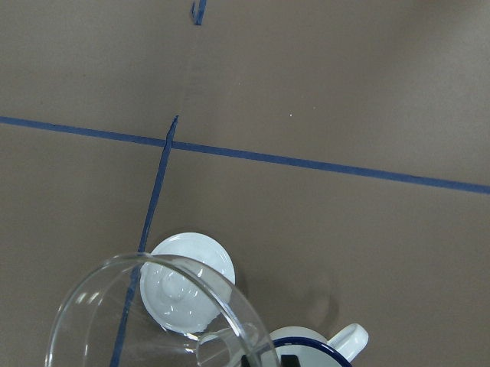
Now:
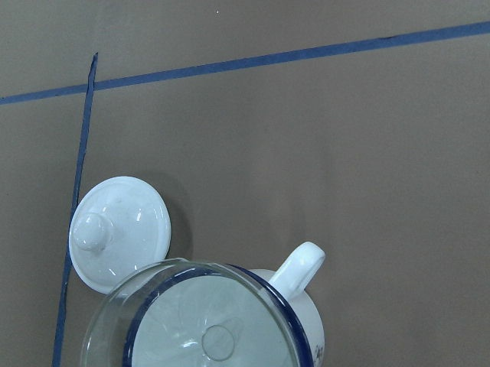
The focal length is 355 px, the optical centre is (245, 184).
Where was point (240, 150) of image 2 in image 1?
[295, 232]
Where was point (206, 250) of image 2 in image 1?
[258, 304]
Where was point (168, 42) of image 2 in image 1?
[245, 127]
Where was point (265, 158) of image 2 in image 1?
[314, 243]
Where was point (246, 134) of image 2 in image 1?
[301, 221]
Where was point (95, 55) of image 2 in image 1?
[175, 117]
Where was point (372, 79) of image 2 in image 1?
[401, 203]
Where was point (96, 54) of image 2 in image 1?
[176, 117]
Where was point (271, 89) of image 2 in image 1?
[326, 190]
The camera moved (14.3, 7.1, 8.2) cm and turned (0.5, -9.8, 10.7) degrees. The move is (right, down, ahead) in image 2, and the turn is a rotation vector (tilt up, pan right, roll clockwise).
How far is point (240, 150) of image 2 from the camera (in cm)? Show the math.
In image 1: (295, 232)
Lens distortion: small
With the camera's turn undone = (295, 232) rotated by (-0.5, 9.8, -10.7) degrees = (368, 221)
Parallax in x = 368 − 240 = 128 px
Pixels from centre = 368 − 245 = 123 px
Depth = (focal length × move right − pixels from centre × move ahead) ÷ parallax = (355 × 14.3 − 123 × 8.2) ÷ 128 = (5076.5 − 1008.6) ÷ 128 = 4067.9 ÷ 128 = 31.8 cm
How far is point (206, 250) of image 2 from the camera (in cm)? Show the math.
In image 1: (258, 304)
Lens distortion: small
With the camera's turn undone = (258, 304) rotated by (-0.5, 9.8, -10.7) degrees = (343, 300)
Parallax in x = 343 − 206 = 137 px
Pixels from centre = 343 − 245 = 98 px
Depth = (focal length × move right − pixels from centre × move ahead) ÷ parallax = (355 × 14.3 − 98 × 8.2) ÷ 137 = (5076.5 − 803.6) ÷ 137 = 4272.9 ÷ 137 = 31.2 cm
